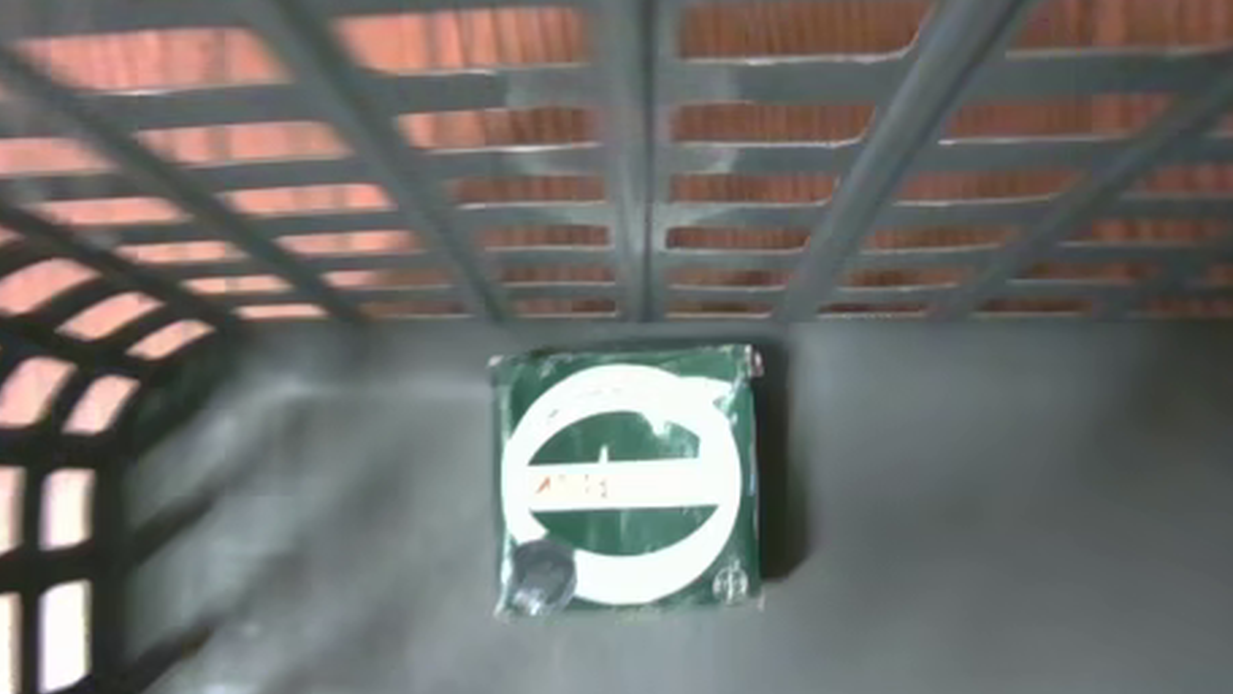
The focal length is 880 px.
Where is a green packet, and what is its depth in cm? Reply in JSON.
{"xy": [621, 424], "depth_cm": 21.6}
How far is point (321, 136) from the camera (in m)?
0.118
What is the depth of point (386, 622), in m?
0.238
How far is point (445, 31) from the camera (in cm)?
9.3
